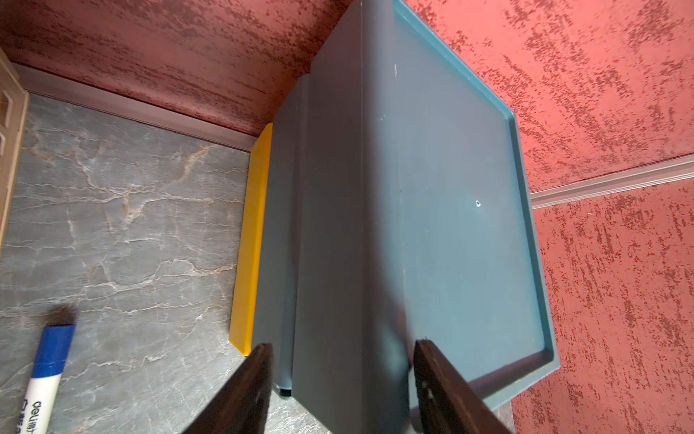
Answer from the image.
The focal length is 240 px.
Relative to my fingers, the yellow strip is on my left.
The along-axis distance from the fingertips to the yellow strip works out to 136 mm.
